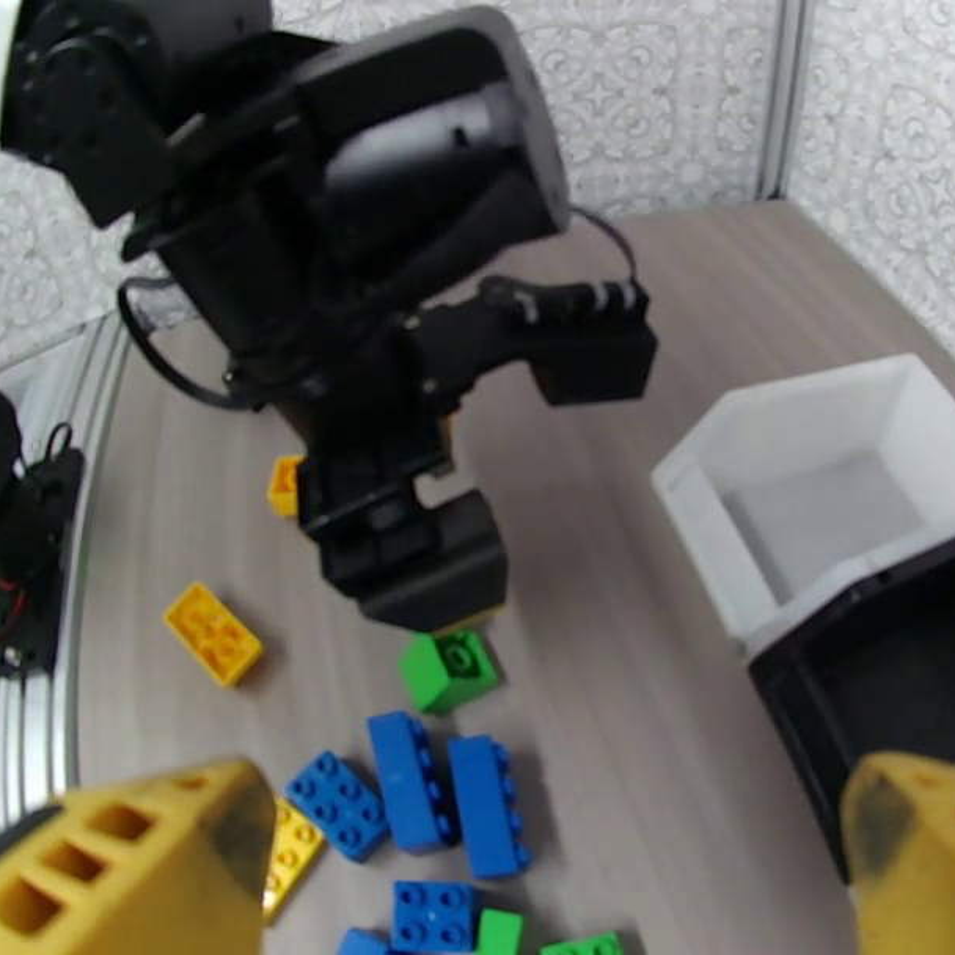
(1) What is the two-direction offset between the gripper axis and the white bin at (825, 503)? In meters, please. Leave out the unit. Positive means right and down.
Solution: (0.158, 0.104)
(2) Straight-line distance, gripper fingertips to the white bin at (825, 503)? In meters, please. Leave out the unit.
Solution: 0.339
